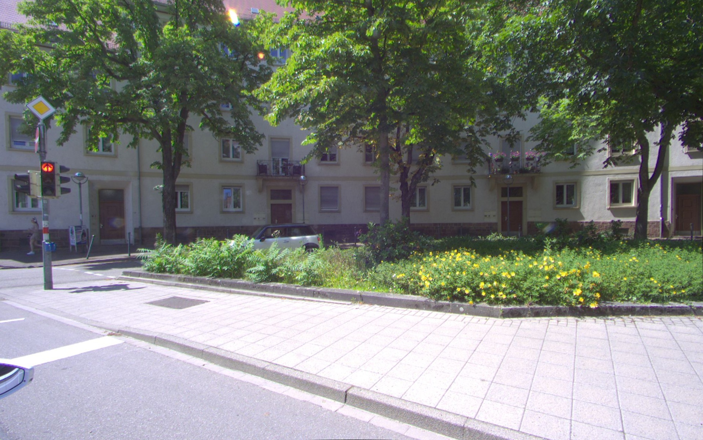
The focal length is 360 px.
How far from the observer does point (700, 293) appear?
15.8 feet

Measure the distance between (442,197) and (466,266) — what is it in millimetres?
19385

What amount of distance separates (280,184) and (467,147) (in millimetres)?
11652

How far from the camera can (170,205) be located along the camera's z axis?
18.0 meters

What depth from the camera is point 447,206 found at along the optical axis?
2426 cm

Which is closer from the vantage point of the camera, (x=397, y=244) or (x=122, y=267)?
(x=397, y=244)

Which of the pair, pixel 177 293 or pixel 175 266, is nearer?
pixel 177 293

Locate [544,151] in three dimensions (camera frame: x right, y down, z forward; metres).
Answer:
(10.08, -3.78, 18.85)

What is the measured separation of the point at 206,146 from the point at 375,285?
62.1 feet

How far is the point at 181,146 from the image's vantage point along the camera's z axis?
1773 centimetres

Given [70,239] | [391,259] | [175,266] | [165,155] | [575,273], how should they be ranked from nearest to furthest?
[575,273]
[391,259]
[175,266]
[165,155]
[70,239]

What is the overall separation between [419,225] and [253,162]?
38.1ft

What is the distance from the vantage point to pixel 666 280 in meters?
5.03

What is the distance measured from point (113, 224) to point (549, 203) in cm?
2650

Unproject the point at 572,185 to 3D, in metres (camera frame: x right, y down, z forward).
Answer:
(14.04, -2.54, 22.88)

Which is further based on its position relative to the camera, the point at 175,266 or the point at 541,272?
the point at 175,266

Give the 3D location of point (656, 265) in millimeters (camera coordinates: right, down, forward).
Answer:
(4565, 559, 5391)

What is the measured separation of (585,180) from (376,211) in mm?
13194

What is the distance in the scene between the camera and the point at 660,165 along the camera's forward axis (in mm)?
18153

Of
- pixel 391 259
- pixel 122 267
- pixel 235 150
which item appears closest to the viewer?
pixel 391 259

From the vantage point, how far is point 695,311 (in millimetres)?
4566

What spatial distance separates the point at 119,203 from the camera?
20736mm

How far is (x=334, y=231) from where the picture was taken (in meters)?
24.0
